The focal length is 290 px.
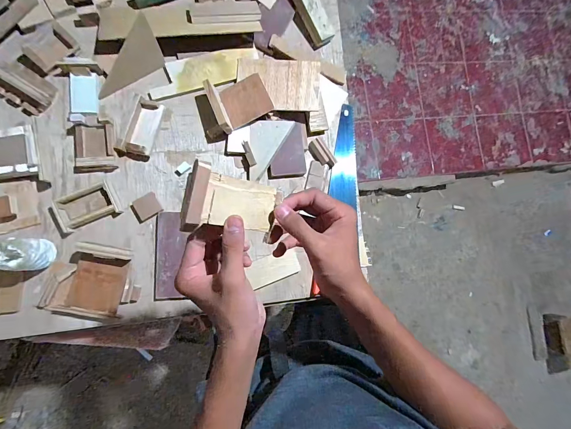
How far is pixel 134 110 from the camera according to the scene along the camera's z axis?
66.1 cm

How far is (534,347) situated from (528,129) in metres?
1.204

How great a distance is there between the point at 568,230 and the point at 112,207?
89.49 inches

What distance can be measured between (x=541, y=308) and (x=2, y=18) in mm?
2428

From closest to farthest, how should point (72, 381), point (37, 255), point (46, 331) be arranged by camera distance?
point (37, 255) < point (46, 331) < point (72, 381)

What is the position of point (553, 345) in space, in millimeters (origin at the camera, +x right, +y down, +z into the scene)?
(1424, 694, 1541)

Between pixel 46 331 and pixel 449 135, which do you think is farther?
pixel 449 135

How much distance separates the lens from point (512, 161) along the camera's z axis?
1.590 meters

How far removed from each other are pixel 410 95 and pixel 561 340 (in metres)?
1.488

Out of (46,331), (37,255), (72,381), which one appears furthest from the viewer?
(72,381)

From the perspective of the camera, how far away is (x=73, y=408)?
1.252m

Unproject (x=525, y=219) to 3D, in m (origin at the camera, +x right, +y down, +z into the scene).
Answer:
(1.407, 0.030, 1.699)

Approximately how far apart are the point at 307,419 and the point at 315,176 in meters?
0.546

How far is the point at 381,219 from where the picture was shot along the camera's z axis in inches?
59.78

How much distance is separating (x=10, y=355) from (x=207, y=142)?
136.8cm

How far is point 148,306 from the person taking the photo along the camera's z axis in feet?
2.144

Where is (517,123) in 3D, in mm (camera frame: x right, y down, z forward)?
(1299, -508, 1621)

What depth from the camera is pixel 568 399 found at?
156.8cm

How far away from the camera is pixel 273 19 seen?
766mm

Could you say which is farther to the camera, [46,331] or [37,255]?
[46,331]

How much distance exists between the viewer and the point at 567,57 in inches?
68.10

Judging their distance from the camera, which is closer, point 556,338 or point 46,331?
point 46,331

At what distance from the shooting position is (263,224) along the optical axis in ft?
1.018
